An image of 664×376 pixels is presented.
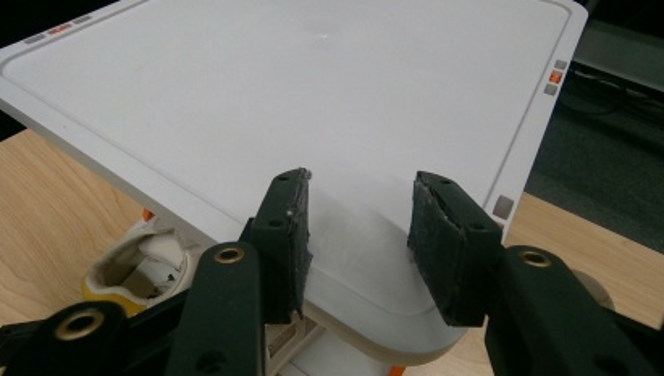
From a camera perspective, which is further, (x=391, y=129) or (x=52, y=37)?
(x=52, y=37)

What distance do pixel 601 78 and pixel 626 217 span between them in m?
0.788

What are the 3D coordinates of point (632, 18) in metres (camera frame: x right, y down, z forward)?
(1.061, -0.599, 1.234)

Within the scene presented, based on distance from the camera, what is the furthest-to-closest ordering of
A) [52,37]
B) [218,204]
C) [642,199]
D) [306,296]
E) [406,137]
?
[642,199]
[52,37]
[406,137]
[218,204]
[306,296]

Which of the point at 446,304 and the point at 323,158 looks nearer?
the point at 446,304

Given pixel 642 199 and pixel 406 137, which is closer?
pixel 406 137

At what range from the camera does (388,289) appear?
10.3cm

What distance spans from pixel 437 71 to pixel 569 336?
0.152 metres

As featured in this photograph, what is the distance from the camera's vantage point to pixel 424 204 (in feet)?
0.290

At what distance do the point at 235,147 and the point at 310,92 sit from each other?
0.047 meters

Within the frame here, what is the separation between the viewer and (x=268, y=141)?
142 millimetres

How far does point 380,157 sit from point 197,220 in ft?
0.233

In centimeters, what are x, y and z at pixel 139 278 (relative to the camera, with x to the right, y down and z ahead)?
(-12.9, 6.1, 23.4)

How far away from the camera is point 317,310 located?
0.324 feet

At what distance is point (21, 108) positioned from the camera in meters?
0.147

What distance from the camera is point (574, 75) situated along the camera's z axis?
167.9 centimetres

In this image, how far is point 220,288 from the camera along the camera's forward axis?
57 mm

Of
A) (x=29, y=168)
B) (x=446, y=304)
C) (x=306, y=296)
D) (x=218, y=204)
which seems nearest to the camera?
(x=446, y=304)

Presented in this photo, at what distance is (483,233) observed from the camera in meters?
0.068

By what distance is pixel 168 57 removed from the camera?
17.6cm

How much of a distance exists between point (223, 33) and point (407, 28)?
0.105 metres

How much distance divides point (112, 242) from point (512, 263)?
0.324 m

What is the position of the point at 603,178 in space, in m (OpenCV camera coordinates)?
(0.981, -0.035, 1.258)
